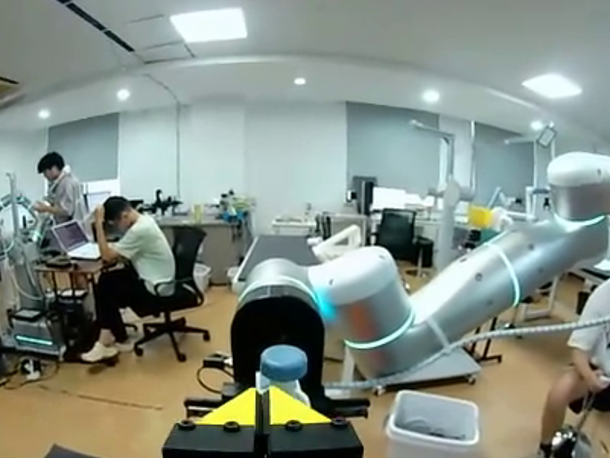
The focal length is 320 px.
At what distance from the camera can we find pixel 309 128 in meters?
4.901

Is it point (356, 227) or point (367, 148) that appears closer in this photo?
point (356, 227)

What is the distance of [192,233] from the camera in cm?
219.3

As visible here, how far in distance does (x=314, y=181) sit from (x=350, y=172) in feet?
2.005

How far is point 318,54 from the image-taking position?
10.220ft

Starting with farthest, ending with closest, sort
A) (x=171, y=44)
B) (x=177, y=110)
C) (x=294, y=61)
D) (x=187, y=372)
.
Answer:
(x=177, y=110)
(x=294, y=61)
(x=171, y=44)
(x=187, y=372)

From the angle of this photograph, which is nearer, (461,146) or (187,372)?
(187,372)

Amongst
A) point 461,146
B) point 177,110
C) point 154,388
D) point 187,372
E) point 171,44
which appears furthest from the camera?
point 461,146

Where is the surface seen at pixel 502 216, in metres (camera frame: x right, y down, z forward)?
(2.404, -0.218, 3.392)

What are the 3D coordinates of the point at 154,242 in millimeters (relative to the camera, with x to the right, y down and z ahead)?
(-992, 75, 1976)

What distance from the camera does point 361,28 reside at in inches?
97.94

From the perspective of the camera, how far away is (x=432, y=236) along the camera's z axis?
15.556 feet

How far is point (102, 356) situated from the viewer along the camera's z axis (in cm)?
167.6

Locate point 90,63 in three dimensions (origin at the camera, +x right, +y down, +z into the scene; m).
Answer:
(-2.143, -1.861, 2.527)

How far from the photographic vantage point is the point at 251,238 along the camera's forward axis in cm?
475.3

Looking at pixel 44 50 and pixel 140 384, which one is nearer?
pixel 140 384

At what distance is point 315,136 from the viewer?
493.2 centimetres

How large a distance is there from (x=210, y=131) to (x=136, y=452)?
173.13 inches

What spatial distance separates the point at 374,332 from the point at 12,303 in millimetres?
4136

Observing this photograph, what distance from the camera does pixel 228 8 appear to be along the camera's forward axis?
80.85 inches

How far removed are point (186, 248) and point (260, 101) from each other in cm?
335.5

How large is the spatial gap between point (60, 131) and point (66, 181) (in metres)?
3.517

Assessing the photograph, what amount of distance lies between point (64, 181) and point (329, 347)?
257.5 centimetres
